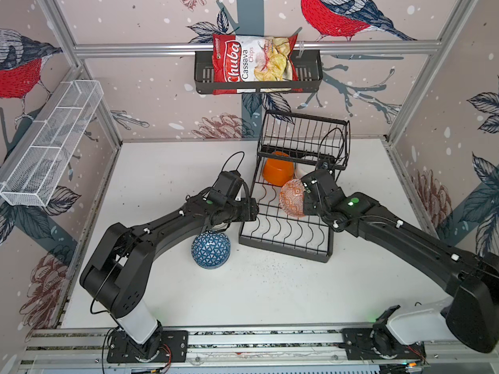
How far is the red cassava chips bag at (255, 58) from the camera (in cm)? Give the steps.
True span ≈ 14.3 cm
Edge pixels: (255, 34), (255, 83)
Span in pixels = 83 - 34 = 49 px
Focal length ≈ 290 px
Distance = focal length × true span / span in pixels = 290 × 14.3 / 49 = 84.6 cm
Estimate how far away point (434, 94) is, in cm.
101.2
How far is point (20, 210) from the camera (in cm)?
74.5
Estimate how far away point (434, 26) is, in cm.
90.7
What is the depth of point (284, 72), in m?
0.881
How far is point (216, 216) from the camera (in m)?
0.655
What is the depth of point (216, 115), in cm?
118.8
